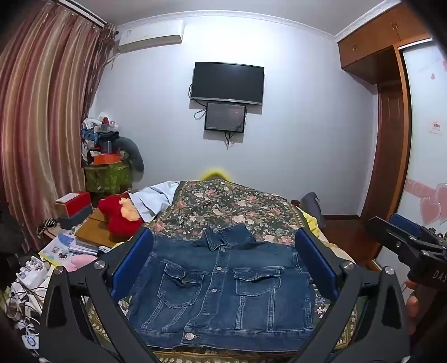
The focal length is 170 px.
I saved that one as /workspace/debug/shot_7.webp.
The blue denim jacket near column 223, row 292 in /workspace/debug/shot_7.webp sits 38.5 centimetres from the camera.
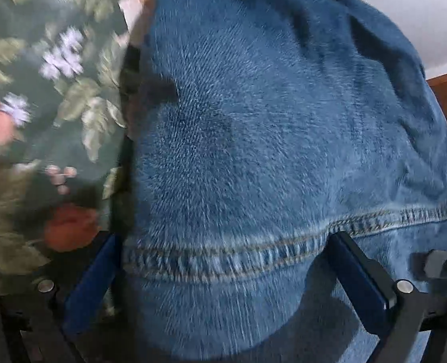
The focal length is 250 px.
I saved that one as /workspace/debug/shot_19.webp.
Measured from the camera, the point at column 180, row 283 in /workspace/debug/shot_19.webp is 8.2 centimetres away.
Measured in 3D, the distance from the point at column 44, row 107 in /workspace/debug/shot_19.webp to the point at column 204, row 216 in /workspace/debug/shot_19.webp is 8.7 centimetres.
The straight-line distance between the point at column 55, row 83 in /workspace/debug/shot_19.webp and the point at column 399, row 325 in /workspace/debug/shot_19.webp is 16.4 centimetres.
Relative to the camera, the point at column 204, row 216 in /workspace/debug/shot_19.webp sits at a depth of 8.6 centimetres.
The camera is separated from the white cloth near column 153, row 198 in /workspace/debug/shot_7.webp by 90.4 centimetres.
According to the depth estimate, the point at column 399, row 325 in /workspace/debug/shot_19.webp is 5.1 centimetres from the camera.
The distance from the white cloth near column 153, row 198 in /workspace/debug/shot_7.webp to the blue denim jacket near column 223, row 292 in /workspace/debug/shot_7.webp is 68.1 centimetres.
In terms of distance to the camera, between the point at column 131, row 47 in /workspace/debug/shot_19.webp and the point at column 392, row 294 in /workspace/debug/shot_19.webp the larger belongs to the point at column 131, row 47 in /workspace/debug/shot_19.webp.
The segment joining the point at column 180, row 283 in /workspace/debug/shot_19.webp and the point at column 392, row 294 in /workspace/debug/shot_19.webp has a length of 7.6 centimetres.
